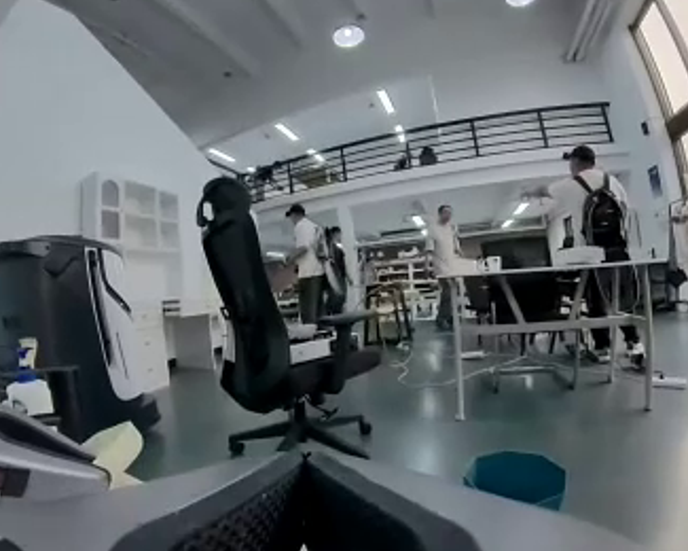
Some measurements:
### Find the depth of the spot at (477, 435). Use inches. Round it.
52 in.

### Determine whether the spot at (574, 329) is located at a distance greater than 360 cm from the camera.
Nope.

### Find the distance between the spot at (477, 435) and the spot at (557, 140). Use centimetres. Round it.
572 cm.

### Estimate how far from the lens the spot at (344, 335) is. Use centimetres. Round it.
111 cm.

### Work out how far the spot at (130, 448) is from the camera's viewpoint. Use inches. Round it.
8 in.

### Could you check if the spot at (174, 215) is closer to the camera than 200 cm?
Nope.

